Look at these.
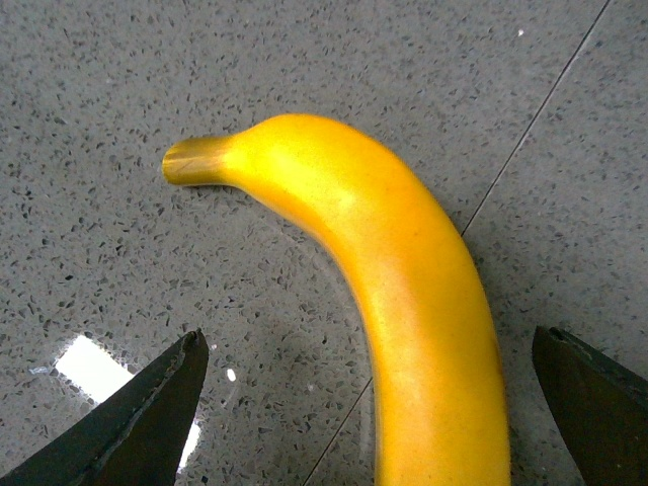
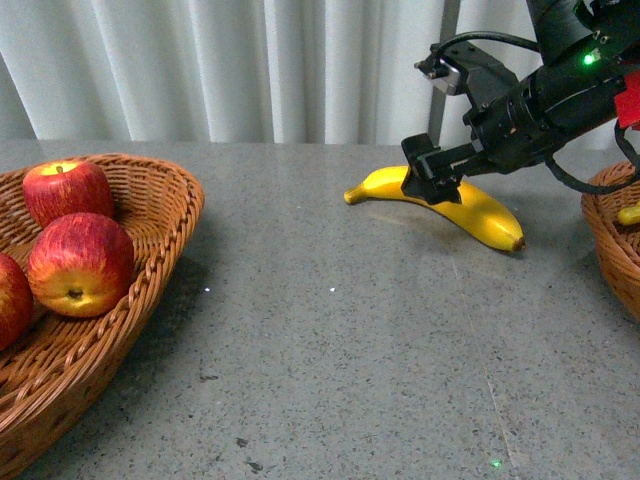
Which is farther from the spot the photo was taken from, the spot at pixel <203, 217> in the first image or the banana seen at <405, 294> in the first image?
spot at pixel <203, 217> in the first image
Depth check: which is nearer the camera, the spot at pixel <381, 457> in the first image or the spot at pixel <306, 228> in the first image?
spot at pixel <381, 457> in the first image
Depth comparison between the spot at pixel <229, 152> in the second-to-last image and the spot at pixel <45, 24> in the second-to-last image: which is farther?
spot at pixel <45, 24> in the second-to-last image
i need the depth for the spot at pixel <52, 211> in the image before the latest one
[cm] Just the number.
14.8
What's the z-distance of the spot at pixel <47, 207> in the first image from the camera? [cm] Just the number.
14.9
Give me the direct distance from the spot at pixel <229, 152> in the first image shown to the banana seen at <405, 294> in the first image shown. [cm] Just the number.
7.4
